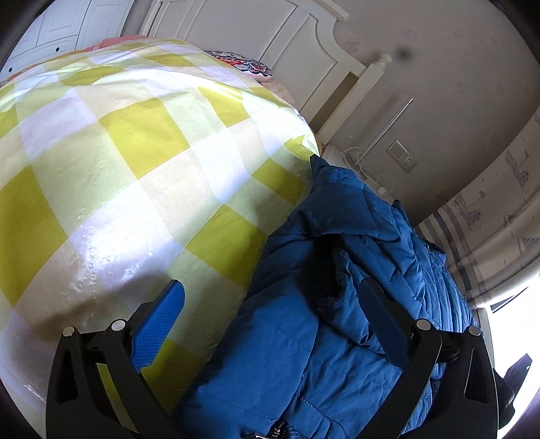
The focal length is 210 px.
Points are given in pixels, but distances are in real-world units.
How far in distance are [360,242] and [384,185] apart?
103.3 cm

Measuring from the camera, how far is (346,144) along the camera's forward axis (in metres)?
0.95

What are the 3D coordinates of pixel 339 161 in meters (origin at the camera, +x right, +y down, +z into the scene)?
(0.299, -0.275, 0.861)

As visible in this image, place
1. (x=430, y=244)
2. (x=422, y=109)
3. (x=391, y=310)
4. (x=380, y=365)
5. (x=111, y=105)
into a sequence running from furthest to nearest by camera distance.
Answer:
(x=422, y=109)
(x=430, y=244)
(x=380, y=365)
(x=111, y=105)
(x=391, y=310)

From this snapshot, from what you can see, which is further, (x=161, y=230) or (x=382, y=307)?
(x=161, y=230)

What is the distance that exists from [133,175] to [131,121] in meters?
0.04

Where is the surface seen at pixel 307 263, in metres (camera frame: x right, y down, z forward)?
(0.026, 0.029, 0.149)

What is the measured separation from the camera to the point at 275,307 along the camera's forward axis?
118mm

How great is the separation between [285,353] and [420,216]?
4.121 ft

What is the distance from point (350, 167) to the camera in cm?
86.9

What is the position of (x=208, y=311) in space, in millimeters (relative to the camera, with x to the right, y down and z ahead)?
(-39, 54, 115)

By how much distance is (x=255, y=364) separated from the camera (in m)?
0.09

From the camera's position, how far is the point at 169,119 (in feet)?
0.44

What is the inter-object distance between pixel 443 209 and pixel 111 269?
1.10m

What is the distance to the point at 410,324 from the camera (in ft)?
0.21

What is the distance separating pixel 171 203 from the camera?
127 mm

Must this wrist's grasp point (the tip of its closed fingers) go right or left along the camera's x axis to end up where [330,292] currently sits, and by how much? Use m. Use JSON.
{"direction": "right", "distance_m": 0.043}

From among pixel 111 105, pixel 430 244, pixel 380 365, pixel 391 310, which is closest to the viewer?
pixel 391 310

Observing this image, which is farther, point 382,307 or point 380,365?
point 380,365

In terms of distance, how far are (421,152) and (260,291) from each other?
3.655 ft

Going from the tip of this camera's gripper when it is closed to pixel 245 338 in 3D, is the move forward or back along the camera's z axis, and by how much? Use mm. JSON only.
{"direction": "back", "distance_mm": 31}

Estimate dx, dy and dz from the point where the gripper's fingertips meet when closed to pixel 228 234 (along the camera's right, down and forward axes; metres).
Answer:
(-0.033, -0.026, 0.027)

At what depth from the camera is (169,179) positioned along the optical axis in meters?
0.13

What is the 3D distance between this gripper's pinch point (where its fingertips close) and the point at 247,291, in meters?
0.02

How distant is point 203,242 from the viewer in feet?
0.46

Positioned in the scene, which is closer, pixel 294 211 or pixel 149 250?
pixel 149 250

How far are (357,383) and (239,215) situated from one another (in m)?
0.17
